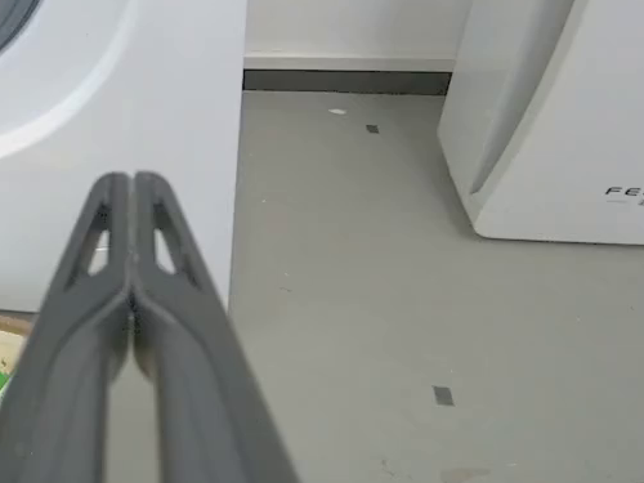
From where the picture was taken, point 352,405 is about 27.3 in away.
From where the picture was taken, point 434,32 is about 40.2 in away.
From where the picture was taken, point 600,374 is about 30.2 in away.
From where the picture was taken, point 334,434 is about 26.3 in away.
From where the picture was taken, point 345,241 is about 33.4 in away.
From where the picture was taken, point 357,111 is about 41.6 in away.
